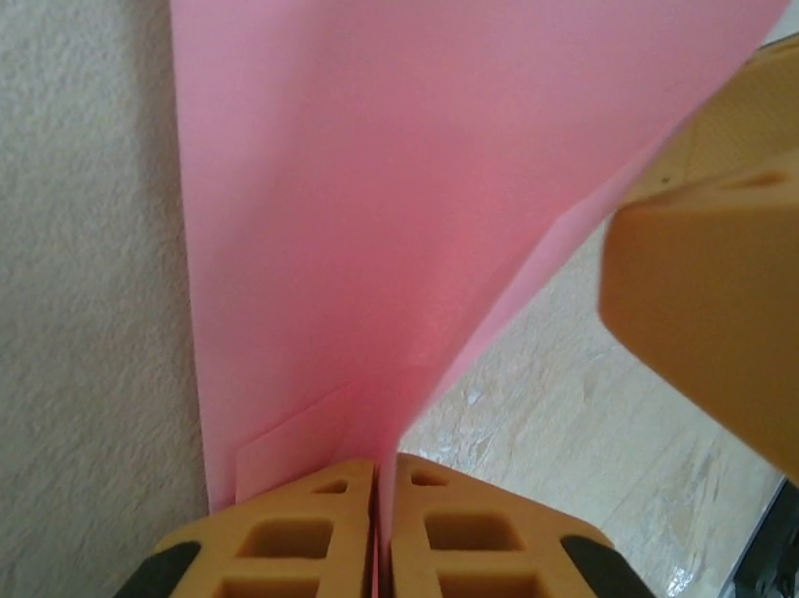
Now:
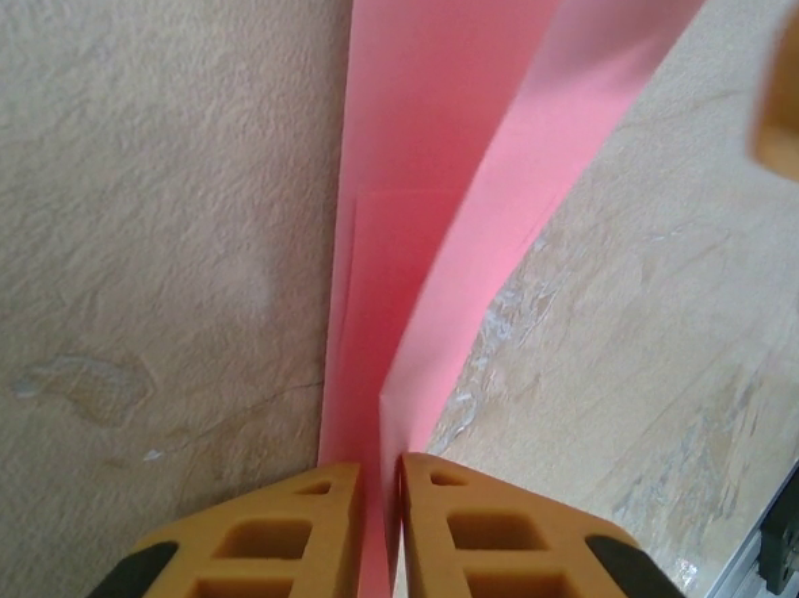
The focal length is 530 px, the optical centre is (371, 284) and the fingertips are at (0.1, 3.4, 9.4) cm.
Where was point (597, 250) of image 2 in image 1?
[535, 385]
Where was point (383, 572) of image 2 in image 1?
out of view
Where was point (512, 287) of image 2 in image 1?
[448, 442]
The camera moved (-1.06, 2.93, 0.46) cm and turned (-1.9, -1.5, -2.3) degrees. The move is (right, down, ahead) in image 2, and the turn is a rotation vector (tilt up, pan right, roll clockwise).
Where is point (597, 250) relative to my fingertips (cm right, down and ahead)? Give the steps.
Same point in image 1: (535, 385)
Lens distortion: small
With the camera's turn undone = (535, 385) rotated by (1.9, 1.5, 2.3) degrees = (545, 374)
Disparity in y = 374 - 250 = 124 px
Pixels from centre = 374 - 284 = 90 px
Depth = (focal length * move down - pixels from centre * move ahead) / disparity = (530 * 2.93 - 90 * 0.46) / 124 = (1552.9 - 41.4) / 124 = 1511.5 / 124 = 12.2 cm
Right of the camera = (x - centre x) * depth / focal length = (597 - 371) * 12.2 / 530 = 5.2 cm
Down from the camera = (y - centre y) * depth / focal length = (250 - 284) * 12.2 / 530 = -0.8 cm
From the fingertips = (right, down, depth) - fingertips = (5.2, -0.8, 12.2) - (0.1, 3.4, 9.4) = (5.1, -4.2, 2.8) cm
Would the fingertips close on that exact spot? no
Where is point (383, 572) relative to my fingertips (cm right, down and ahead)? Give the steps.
Same point in image 1: out of view, so can't triangulate
Depth by eye ≈ 9.0 cm
Right of the camera = (x - centre x) * depth / focal length = (383 - 371) * 9.0 / 530 = 0.2 cm
Down from the camera = (y - centre y) * depth / focal length = (572 - 284) * 9.0 / 530 = 4.9 cm
From the fingertips = (right, down, depth) - fingertips = (0.2, 4.9, 9.0) - (0.1, 3.4, 9.4) = (0.1, 1.5, -0.4) cm
Would the fingertips close on that exact spot? maybe
